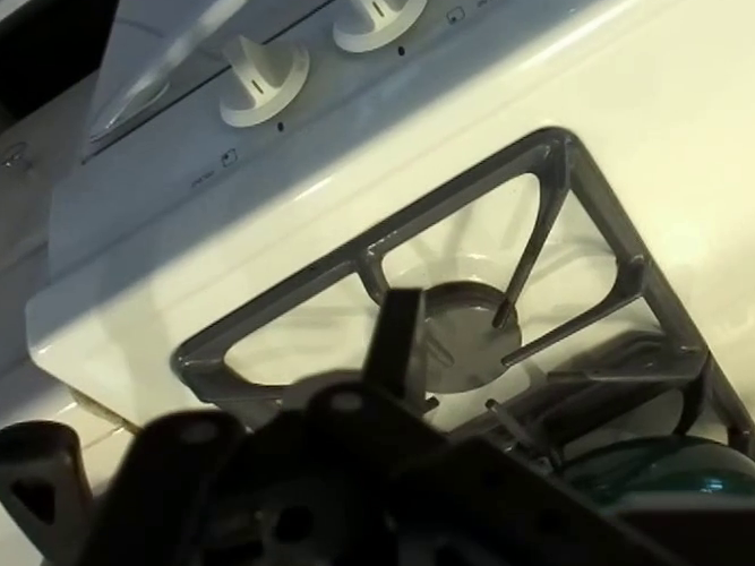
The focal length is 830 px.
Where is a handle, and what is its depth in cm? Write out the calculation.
Position in the image: (28, 460)
Edges: (9, 516), (81, 465)
Apparent size = √((81 - 9)² + (516 - 465)²) = 88 px
Physical size ≈ 3.7 cm
Depth = focal length × physical size / apparent size = 830 × 3.7 / 88 = 34.9 cm
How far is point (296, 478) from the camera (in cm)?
11.2
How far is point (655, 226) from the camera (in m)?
0.487
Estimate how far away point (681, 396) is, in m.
0.583
